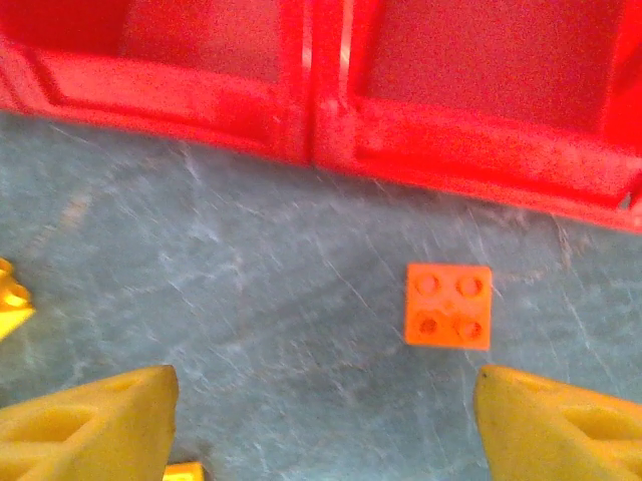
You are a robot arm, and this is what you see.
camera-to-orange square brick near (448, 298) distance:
0.15 meters
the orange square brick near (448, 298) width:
0.03 meters
